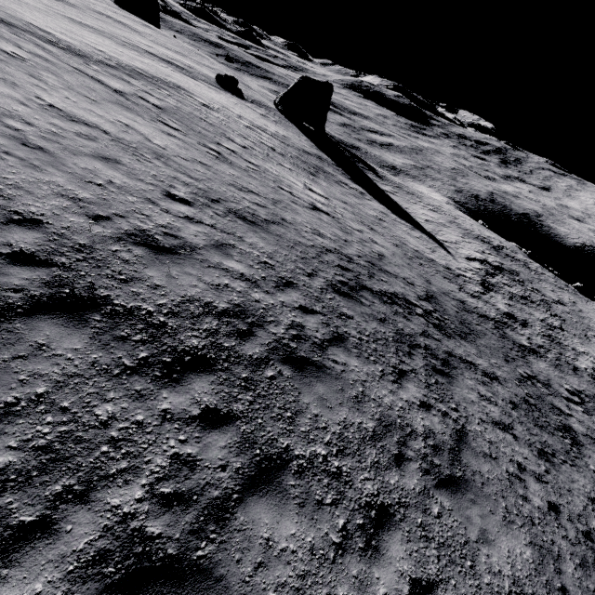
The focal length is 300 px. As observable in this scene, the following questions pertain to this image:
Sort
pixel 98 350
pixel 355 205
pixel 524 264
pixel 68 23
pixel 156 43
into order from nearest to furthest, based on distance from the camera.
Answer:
pixel 98 350 < pixel 355 205 < pixel 68 23 < pixel 524 264 < pixel 156 43

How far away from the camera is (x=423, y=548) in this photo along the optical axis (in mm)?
5117

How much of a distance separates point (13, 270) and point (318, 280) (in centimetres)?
738

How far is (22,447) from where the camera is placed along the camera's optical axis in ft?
11.2

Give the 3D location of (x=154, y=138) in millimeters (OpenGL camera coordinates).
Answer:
(-5509, 6119, -11484)

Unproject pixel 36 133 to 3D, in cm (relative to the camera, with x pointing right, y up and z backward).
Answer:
(-675, 425, -770)

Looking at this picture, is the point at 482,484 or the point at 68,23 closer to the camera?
the point at 482,484

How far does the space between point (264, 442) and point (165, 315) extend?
2969 millimetres

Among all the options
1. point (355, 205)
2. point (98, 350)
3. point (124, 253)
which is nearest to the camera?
point (98, 350)

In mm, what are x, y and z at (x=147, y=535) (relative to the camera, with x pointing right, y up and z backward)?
(-1738, -2749, -3443)

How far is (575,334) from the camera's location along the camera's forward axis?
23656 mm

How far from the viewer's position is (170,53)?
38.7m

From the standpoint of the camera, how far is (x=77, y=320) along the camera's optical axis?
477 centimetres

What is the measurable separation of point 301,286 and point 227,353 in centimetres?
386

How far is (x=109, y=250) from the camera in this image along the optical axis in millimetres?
6125

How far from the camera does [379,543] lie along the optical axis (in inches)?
189

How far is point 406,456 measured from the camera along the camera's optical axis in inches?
251

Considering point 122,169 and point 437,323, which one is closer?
point 122,169

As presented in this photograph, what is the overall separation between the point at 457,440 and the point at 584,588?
3.47 meters

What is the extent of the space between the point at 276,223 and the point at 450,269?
16887 millimetres

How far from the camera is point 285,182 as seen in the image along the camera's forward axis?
16344 millimetres

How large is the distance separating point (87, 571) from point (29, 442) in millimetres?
1536

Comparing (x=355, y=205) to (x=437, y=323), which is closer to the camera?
(x=437, y=323)
